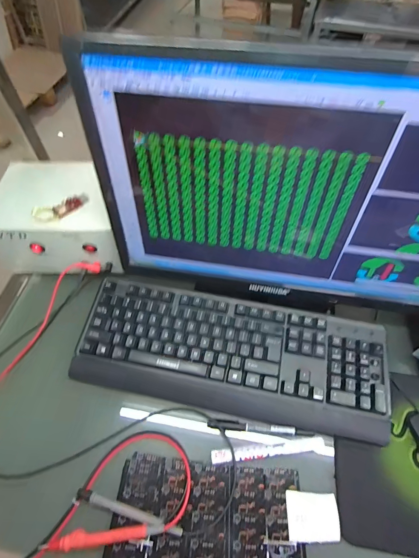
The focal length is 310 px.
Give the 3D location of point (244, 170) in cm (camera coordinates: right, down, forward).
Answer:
(3.6, -11.3, 32.8)

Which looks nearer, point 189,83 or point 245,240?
point 189,83

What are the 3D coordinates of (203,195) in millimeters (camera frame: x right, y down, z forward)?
(-7, -96, 359)

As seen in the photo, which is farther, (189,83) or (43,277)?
(43,277)

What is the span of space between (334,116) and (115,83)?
1.663 ft

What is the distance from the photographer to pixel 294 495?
0.371m

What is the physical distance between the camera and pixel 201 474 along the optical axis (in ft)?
1.253

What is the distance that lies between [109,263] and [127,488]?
0.315 meters

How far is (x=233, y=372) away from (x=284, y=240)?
190 millimetres

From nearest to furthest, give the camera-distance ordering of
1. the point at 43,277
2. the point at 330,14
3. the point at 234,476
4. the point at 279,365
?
the point at 234,476 < the point at 279,365 < the point at 43,277 < the point at 330,14

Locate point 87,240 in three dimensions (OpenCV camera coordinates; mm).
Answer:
(-184, -58, 473)

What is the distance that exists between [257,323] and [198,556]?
27.6 cm

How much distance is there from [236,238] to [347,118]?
0.429 meters

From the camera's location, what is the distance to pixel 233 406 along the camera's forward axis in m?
0.426

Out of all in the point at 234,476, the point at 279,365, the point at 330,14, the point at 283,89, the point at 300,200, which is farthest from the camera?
the point at 330,14

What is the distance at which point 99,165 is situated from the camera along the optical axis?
35.4cm

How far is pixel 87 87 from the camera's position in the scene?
29.3 cm

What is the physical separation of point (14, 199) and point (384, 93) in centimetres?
50.3

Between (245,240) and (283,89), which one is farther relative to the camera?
(245,240)

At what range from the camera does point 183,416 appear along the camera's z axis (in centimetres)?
43.0

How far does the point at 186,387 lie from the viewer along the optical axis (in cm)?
43.4

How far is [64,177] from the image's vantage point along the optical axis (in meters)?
0.545

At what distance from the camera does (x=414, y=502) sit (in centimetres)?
37.1
